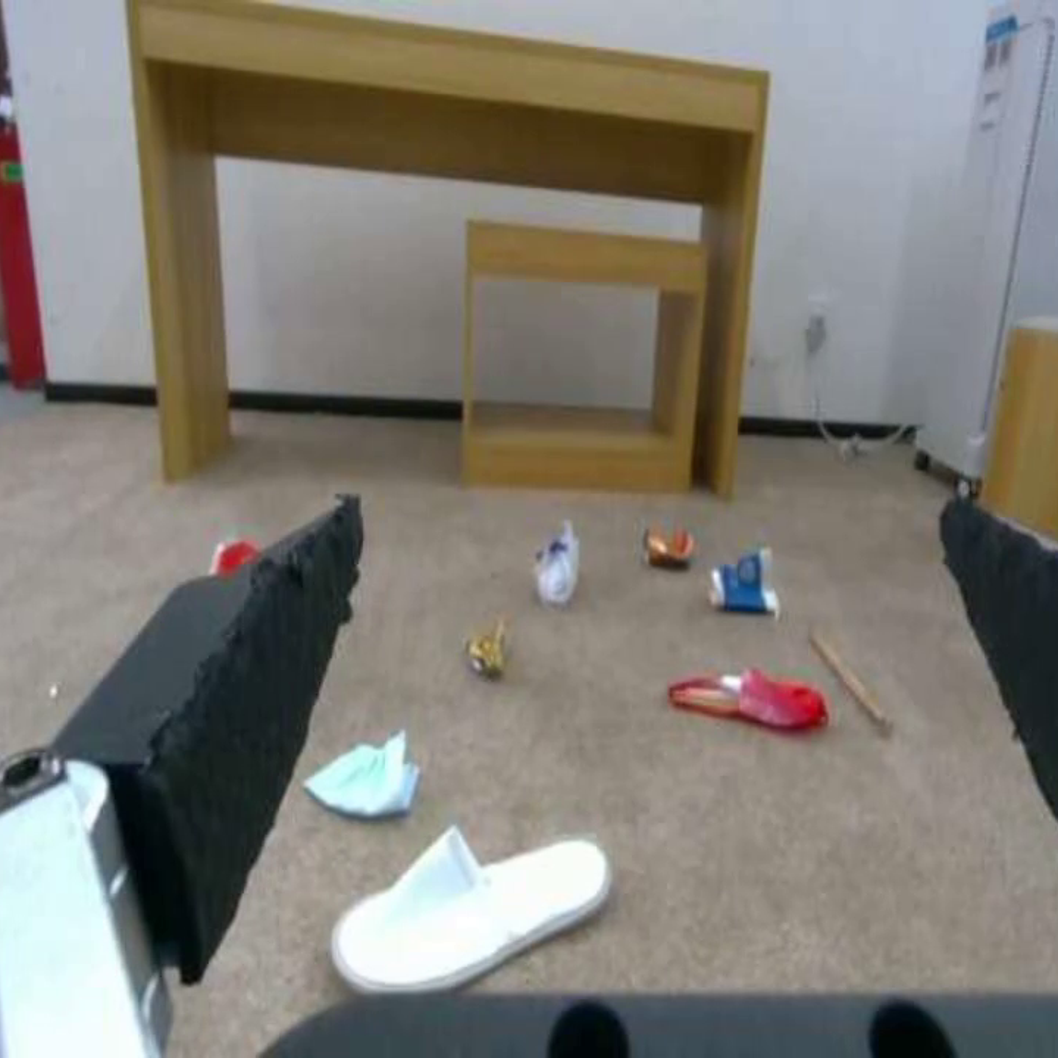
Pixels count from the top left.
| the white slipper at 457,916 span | 245mm. |
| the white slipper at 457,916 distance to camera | 629mm. |
